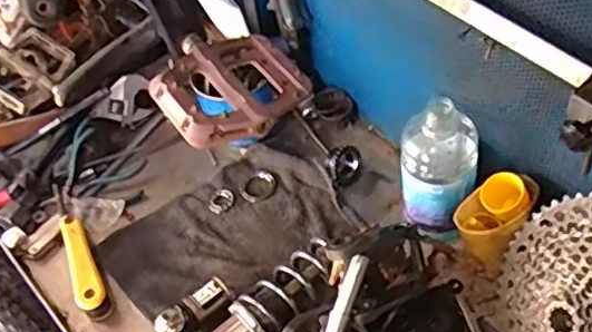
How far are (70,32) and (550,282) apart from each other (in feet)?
2.256

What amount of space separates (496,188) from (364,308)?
6.65 inches

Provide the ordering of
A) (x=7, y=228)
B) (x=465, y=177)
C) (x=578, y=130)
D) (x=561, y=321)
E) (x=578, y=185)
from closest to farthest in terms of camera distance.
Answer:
(x=578, y=130) → (x=561, y=321) → (x=578, y=185) → (x=465, y=177) → (x=7, y=228)

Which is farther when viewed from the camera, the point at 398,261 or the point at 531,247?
the point at 398,261

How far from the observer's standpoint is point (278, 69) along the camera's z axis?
54.2 cm

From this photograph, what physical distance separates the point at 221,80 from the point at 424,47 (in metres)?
0.240

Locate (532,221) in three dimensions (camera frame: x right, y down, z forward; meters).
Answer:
(0.214, 0.050, 0.601)

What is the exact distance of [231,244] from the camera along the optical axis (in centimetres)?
74.6

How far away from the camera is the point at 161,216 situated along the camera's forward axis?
784 mm

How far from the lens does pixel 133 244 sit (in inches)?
30.05

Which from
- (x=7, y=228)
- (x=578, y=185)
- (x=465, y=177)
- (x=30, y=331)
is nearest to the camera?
(x=578, y=185)

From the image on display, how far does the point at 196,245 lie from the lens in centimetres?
74.8

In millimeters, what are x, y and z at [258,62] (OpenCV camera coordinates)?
(-31, -83, 552)

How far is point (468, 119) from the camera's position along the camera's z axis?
2.104 ft

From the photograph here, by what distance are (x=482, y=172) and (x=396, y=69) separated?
0.516 feet

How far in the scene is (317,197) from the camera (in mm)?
775

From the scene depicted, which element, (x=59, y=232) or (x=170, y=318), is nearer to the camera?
(x=170, y=318)

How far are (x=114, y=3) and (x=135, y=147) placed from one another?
0.218 meters

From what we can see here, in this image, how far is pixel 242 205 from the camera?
78.2 cm

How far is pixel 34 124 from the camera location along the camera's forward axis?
83.6cm

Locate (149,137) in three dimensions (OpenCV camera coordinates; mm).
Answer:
(-188, -36, 871)

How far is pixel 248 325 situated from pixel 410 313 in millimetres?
162

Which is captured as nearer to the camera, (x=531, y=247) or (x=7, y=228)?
(x=531, y=247)
